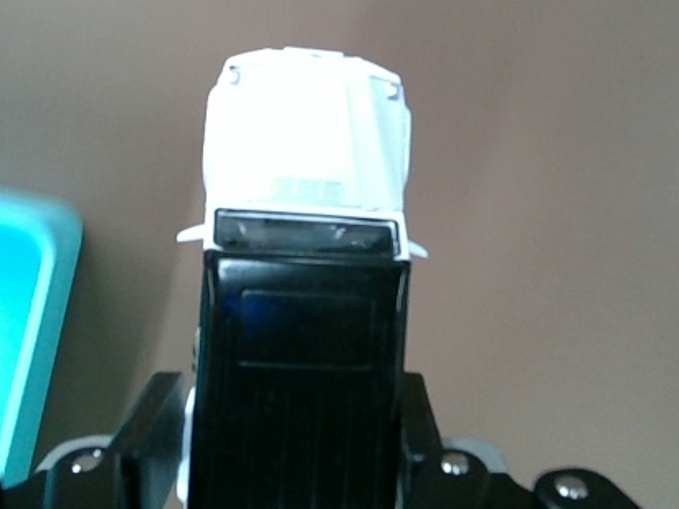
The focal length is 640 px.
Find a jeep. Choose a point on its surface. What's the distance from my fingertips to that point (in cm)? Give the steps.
Where the fingertips would meet: at (290, 407), depth ~ 16.4 cm
Jeep: at (308, 152), depth ~ 13.9 cm
Forward = object depth - fingertip depth = 13.9 - 16.4 = -2.5 cm
Right of the fingertips ~ 0.5 cm
Down from the fingertips ~ -6.4 cm
Total distance = sqrt(forward**2 + right**2 + down**2) = sqrt((-2.5)**2 + 0.5**2 + (-6.4)**2) = 6.9 cm
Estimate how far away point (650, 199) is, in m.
0.37
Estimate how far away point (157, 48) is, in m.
0.32
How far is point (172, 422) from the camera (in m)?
0.15
